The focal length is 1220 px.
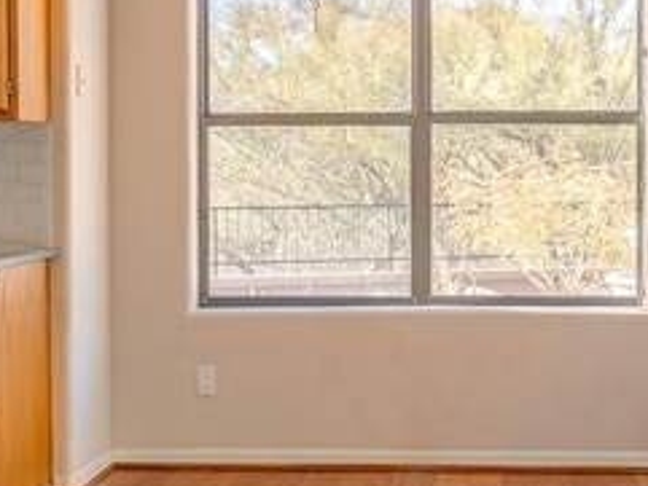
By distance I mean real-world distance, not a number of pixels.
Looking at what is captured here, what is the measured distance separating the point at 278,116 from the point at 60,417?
1.39 meters

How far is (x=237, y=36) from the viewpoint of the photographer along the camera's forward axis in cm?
482

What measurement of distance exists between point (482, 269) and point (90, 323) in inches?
59.2

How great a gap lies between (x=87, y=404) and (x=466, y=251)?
5.06 ft

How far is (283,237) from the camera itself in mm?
4864

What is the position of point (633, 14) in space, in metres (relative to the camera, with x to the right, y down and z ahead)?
(1.20, -0.88, 4.58)

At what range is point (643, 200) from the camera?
460 centimetres

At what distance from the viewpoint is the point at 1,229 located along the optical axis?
15.0 feet

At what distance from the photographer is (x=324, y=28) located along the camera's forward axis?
15.7 feet

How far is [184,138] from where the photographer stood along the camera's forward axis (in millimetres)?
4760

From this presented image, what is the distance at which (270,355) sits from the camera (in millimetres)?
4769

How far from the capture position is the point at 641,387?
15.0ft

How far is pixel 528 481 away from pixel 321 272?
1.14 m

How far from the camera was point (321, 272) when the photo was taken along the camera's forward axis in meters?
4.84

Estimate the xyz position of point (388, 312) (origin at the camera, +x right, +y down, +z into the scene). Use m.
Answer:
(0.25, 0.27, 4.70)

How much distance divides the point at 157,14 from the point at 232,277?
1.07 meters

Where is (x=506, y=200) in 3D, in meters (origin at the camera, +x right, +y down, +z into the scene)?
(0.72, -0.17, 4.72)

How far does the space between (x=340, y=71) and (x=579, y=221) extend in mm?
1110
